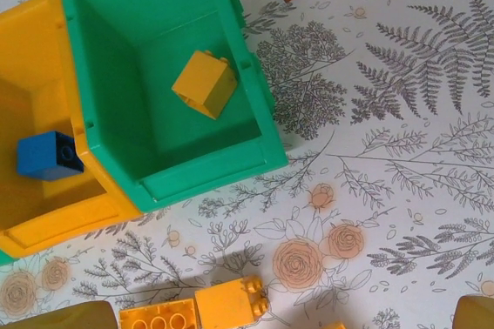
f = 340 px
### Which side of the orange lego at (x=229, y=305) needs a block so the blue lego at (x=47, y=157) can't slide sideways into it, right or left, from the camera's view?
left

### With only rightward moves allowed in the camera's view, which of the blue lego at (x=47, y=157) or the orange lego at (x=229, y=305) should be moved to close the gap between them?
the blue lego

